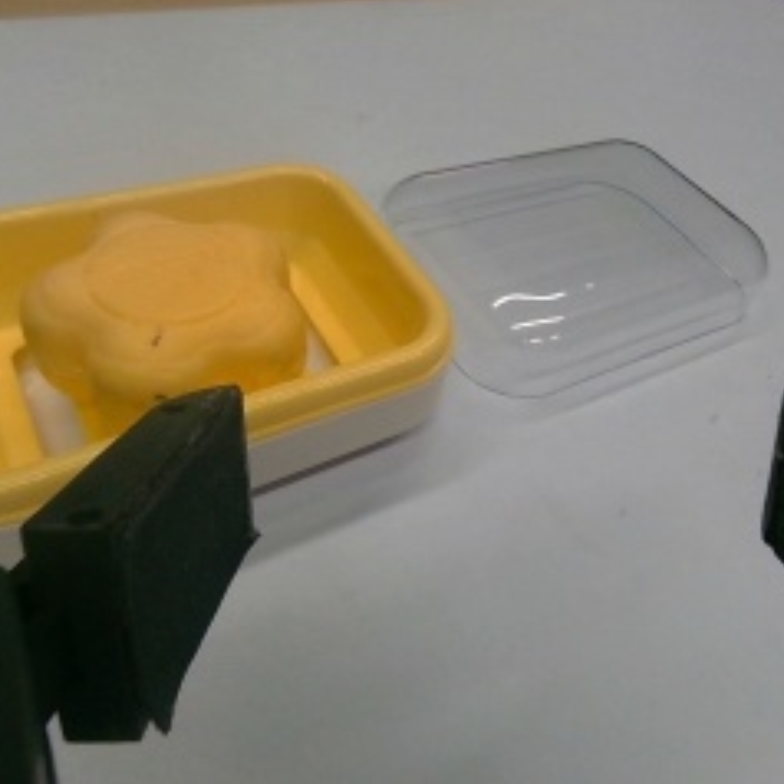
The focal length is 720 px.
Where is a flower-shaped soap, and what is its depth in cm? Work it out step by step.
Location: (163, 314)
Endpoints: (31, 345), (288, 275)
Span in the image = sqrt((288 - 31)^2 + (345 - 275)^2) = 266 px
Real span ≈ 6.1 cm
Distance = focal length * real span / span in the image = 720 * 6.1 / 266 = 16.5 cm
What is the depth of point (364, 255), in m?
0.21
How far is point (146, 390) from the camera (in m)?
0.15
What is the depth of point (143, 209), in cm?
20.2
